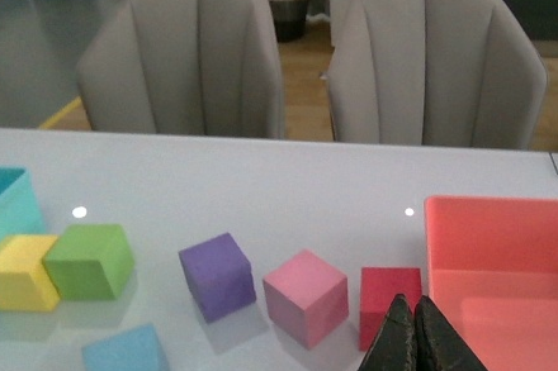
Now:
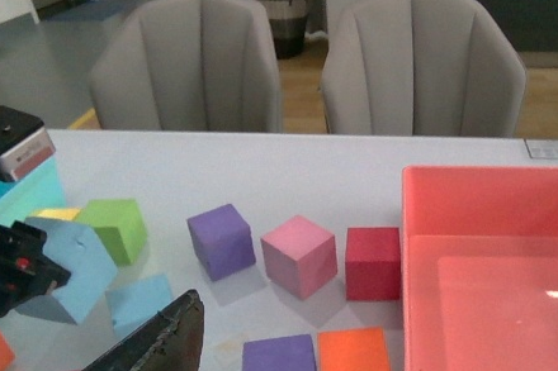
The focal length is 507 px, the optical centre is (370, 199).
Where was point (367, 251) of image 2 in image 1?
[384, 296]
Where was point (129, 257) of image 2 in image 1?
[114, 292]
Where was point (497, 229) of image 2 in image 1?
[527, 265]
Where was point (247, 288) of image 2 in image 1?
[247, 331]
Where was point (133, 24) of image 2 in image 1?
[125, 11]
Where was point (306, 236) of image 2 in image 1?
[314, 278]
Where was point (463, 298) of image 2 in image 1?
[492, 350]
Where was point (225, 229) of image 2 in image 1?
[222, 266]
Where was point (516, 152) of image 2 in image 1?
[542, 168]
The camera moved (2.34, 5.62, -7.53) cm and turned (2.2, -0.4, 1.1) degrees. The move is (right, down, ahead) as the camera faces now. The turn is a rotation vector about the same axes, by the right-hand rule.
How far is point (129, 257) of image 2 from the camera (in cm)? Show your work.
Same point in image 1: (114, 292)
Lens distortion: small
Without the rotation = (114, 292) rotated by (-2.2, 0.4, -1.1) degrees = (118, 317)
Shift in y = 317 − 257 = 60 px
Pixels from centre = 317 − 199 = 118 px
Depth = (focal length × move down − pixels from centre × move ahead) ÷ shift = (507 × 5.62 − 118 × (-7.53)) ÷ 60 = (2849.34 − (-888.54)) ÷ 60 = 3737.88 ÷ 60 = 62.3 cm
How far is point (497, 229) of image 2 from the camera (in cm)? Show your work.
Same point in image 1: (527, 265)
Lens distortion: small
Without the rotation = (527, 265) rotated by (-2.2, 0.4, -1.1) degrees = (533, 282)
Shift in y = 282 − 229 = 53 px
Pixels from centre = 282 − 199 = 83 px
Depth = (focal length × move down − pixels from centre × move ahead) ÷ shift = (507 × 5.62 − 83 × (-7.53)) ÷ 53 = (2849.34 − (-624.99)) ÷ 53 = 3474.33 ÷ 53 = 65.6 cm
